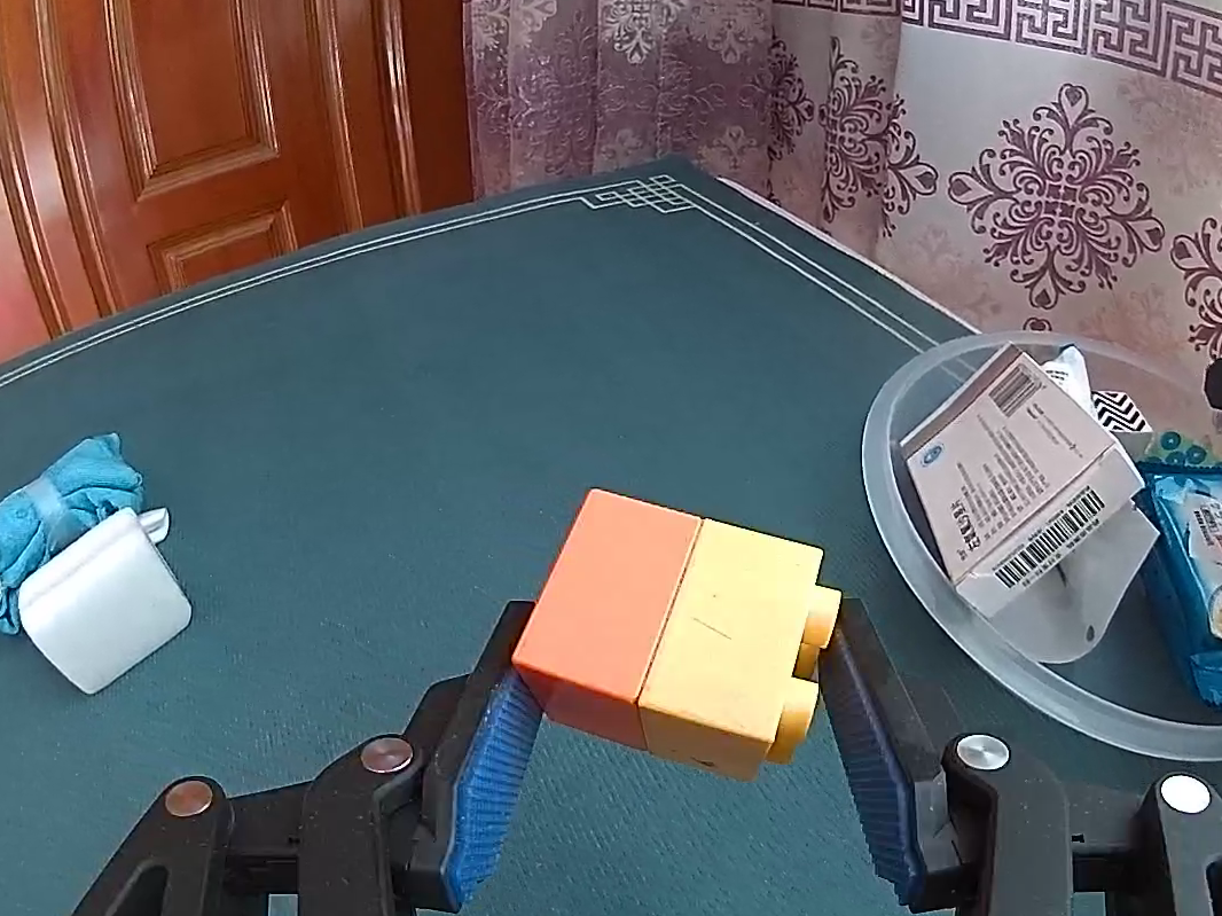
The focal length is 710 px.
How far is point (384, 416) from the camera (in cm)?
30.8
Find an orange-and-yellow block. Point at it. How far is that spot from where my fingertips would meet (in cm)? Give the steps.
Where the fingertips would meet: at (690, 617), depth ≈ 13.1 cm
Orange-and-yellow block: at (675, 633), depth ≈ 9.6 cm
Forward = object depth - fingertip depth = 9.6 - 13.1 = -3.5 cm
Right of the fingertips ≈ -0.2 cm
Down from the fingertips ≈ -0.7 cm
Straight-line distance = sqrt(forward^2 + right^2 + down^2) = sqrt((-3.5)^2 + (-0.2)^2 + (-0.7)^2) = 3.6 cm
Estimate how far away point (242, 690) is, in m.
0.192
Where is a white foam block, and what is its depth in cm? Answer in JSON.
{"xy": [102, 602], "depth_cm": 17.2}
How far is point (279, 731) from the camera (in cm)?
18.3
